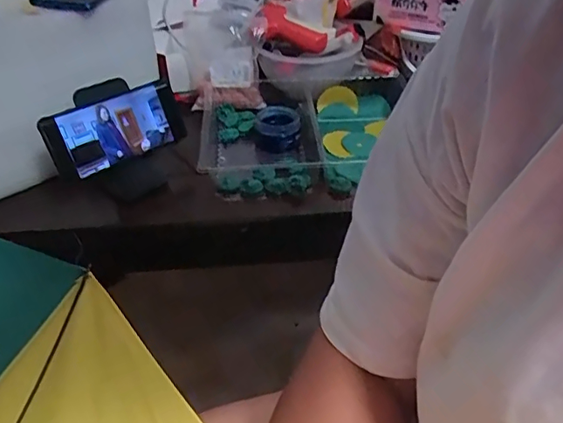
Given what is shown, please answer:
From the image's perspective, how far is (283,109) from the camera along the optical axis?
2.318 feet

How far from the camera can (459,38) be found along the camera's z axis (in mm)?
243

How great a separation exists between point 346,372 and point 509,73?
21.2 cm

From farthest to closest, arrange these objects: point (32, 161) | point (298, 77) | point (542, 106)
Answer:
point (298, 77)
point (32, 161)
point (542, 106)

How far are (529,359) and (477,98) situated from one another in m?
0.11

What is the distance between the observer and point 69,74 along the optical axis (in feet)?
2.06

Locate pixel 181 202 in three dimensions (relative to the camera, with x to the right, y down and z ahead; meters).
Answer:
(-0.131, -0.012, 0.670)

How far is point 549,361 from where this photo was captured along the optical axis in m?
0.21

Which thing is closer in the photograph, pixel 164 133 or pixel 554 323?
pixel 554 323

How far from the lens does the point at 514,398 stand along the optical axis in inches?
8.71

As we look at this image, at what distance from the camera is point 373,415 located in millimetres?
328

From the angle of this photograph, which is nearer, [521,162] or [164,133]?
[521,162]

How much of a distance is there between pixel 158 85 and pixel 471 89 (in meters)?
0.45

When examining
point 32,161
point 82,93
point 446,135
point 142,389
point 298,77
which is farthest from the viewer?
point 298,77

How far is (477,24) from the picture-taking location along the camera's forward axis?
0.747ft

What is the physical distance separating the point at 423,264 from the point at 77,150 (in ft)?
1.37

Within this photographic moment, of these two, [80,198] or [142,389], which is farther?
[80,198]

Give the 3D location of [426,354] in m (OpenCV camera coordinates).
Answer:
(0.081, 0.080, 0.288)

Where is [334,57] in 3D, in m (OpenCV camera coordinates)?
(0.073, -0.212, 0.709)

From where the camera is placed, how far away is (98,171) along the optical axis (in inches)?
22.50

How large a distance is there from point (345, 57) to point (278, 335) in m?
0.56

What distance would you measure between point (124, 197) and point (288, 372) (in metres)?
0.56

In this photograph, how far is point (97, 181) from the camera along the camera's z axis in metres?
0.58
